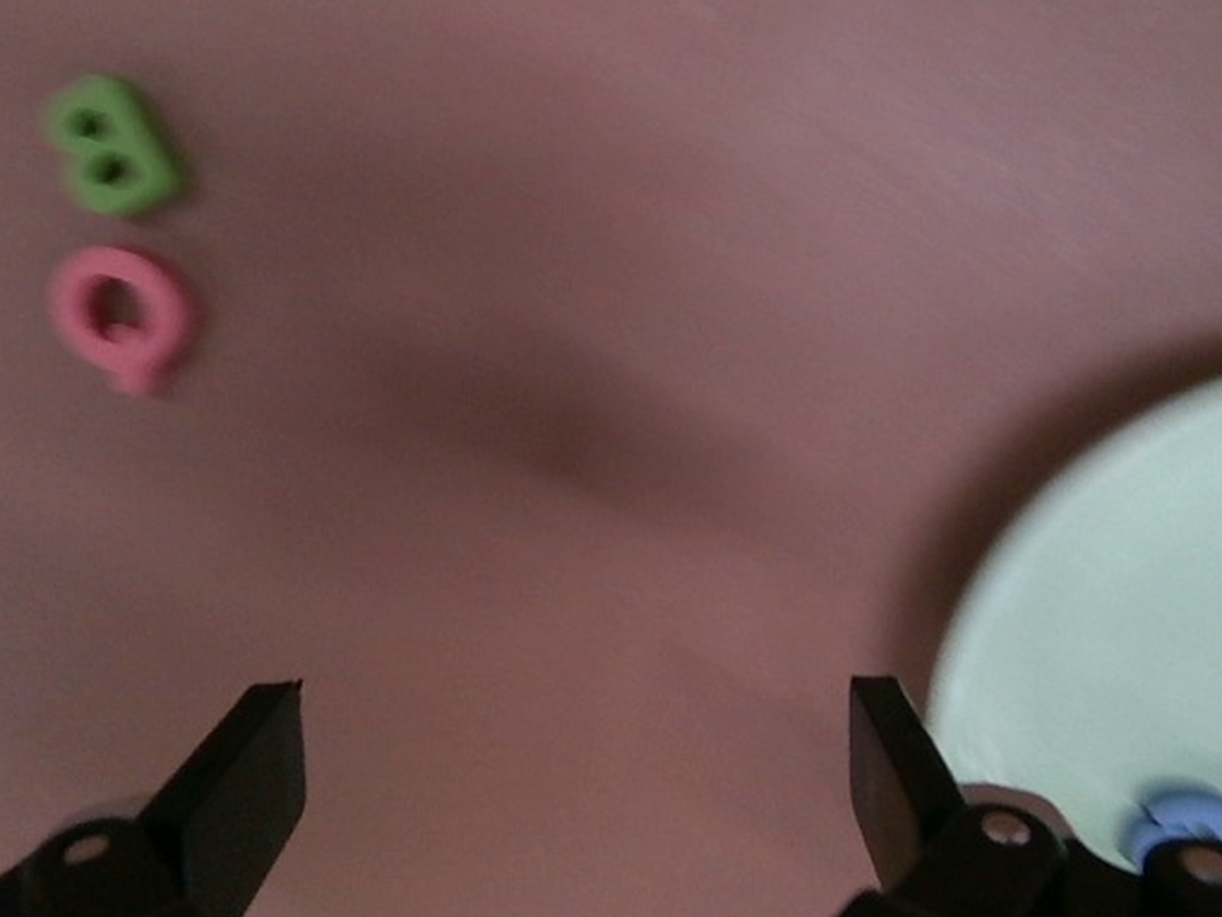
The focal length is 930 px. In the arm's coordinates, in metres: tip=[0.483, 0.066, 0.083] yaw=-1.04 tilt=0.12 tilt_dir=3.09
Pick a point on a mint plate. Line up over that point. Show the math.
Mint plate: at (1208, 596)
Spot straight below the gripper: (615, 506)
Error right in the picture: about 0.157 m
Error up in the picture: about -0.023 m
Picture right, in the arm's axes = (cos(yaw), sin(yaw)) = (cos(-1.04), sin(-1.04)) = (0.506, -0.862)
Picture up, in the arm's axes = (-sin(yaw), cos(yaw)) = (0.862, 0.506)
Move = error right * picture right + error up * picture up = 0.157 * (0.506, -0.862) + (-0.023) * (0.862, 0.506) = (0.060, -0.147) m
Target = tip + move = (0.483, 0.066) + (0.060, -0.147) = (0.543, -0.081) m
Distance to move = sqrt(0.060^2 + (-0.147)^2) = 0.159 m
Lined up before moving (within 0.02 m)? 0.159 >= 0.02, so no
